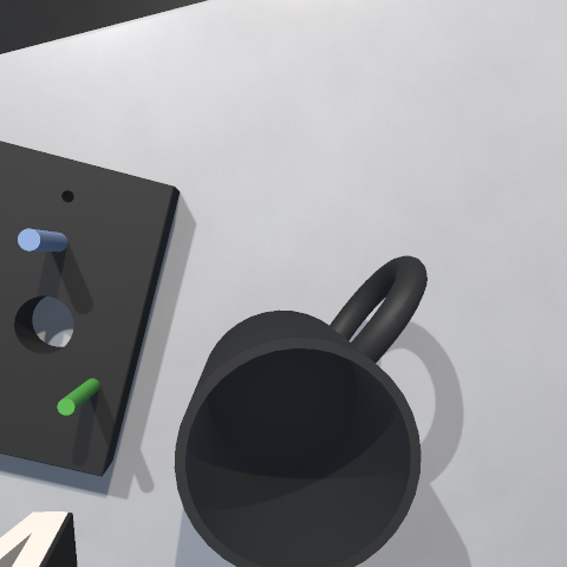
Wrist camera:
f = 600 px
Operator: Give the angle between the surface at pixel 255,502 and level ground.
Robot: About 90°.
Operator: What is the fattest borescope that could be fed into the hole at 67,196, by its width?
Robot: About 0.5 cm.
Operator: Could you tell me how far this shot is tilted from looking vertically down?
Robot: About 4°.
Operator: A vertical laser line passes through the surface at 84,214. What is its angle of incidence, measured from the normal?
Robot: About 0°.
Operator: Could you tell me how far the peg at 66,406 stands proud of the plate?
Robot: About 3.4 cm.
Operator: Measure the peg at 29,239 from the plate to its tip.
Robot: About 3.0 cm.
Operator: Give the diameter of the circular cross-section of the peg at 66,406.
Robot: About 0.6 cm.
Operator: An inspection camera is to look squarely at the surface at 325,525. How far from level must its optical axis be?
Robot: About 0°.
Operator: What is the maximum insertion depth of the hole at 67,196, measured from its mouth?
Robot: About 0.5 cm.
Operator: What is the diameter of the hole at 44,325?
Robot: About 2.2 cm.
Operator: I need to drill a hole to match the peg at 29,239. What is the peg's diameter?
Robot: About 0.7 cm.
